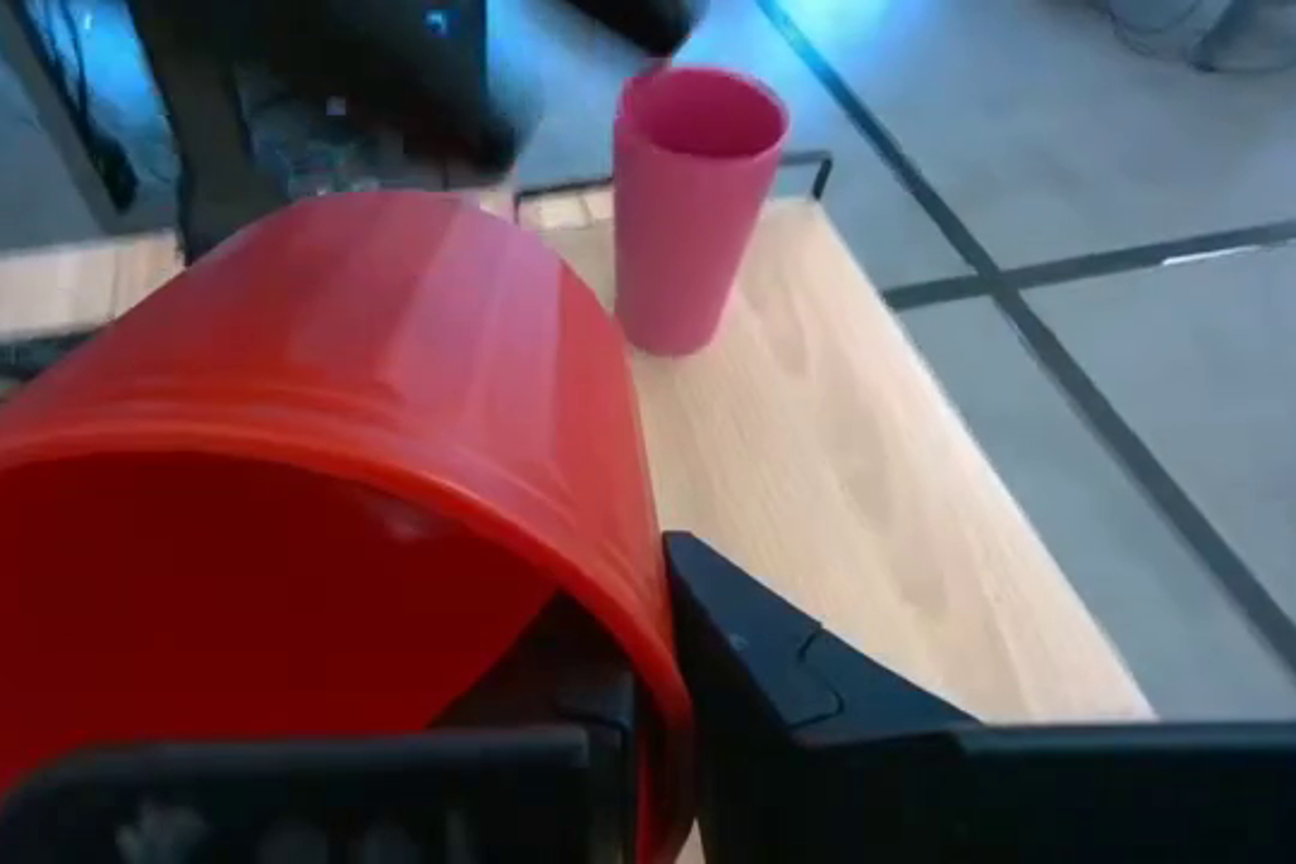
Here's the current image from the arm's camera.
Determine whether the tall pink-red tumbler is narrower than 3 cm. No.
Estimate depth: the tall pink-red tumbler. ~37.7 cm.
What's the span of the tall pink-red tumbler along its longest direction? ~14.1 cm.
